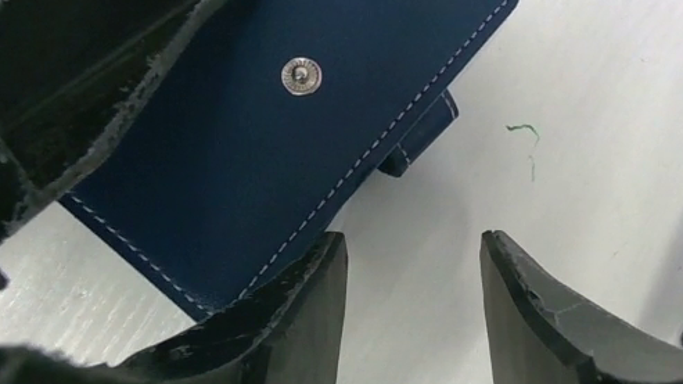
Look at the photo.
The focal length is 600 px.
Input: How distant is the wallet at pixel column 378, row 2 from the gripper fingertips?
Output: 5.8 centimetres
